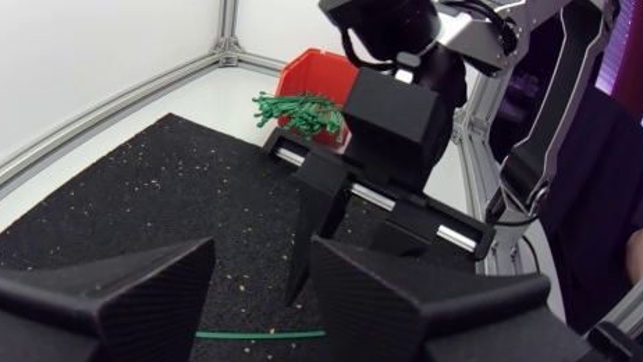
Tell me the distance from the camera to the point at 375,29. 0.162 m
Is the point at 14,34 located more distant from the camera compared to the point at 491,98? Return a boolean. False
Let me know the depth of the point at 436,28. 0.177 m
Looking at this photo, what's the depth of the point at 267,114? 0.445 m
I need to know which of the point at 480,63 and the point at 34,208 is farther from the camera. The point at 34,208
